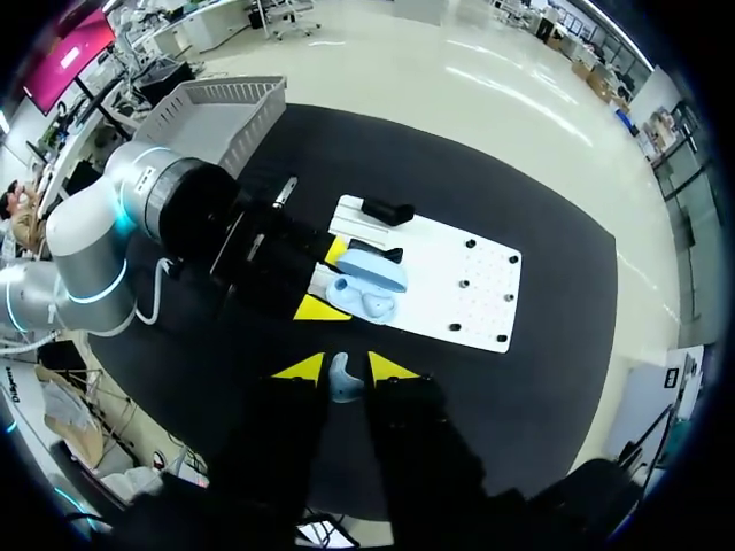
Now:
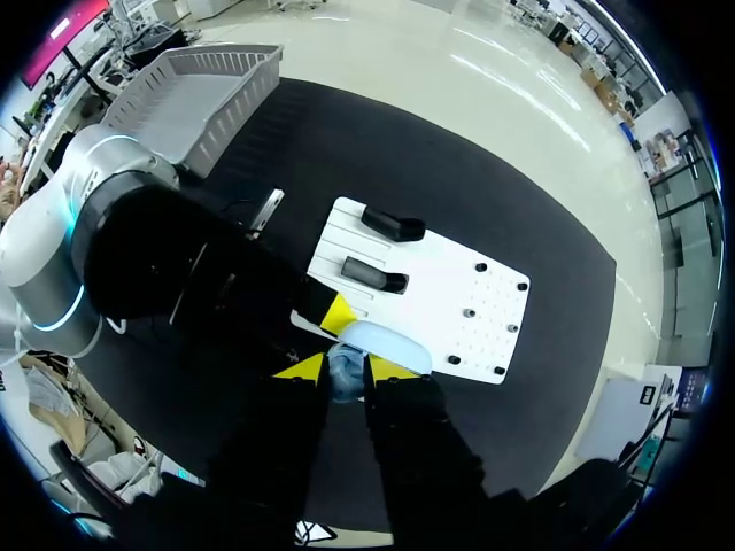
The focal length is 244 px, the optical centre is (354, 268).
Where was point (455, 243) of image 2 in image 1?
[444, 225]
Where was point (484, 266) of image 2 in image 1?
[473, 243]
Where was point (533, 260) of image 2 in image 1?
[523, 236]
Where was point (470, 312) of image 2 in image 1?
[465, 283]
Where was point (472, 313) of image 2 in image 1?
[467, 284]
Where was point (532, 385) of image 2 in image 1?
[539, 356]
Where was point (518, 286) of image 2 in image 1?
[509, 259]
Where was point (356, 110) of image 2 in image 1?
[353, 126]
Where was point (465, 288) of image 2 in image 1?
[458, 263]
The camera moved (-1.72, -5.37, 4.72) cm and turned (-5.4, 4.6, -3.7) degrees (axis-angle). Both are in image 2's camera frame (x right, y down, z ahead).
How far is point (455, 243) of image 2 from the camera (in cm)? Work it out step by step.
In image 1: (444, 225)
Lens distortion: too large to triangulate
Depth ≈ 28.4 cm
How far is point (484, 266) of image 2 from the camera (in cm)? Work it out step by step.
In image 1: (473, 243)
Lens distortion: too large to triangulate
Depth ≈ 27.7 cm
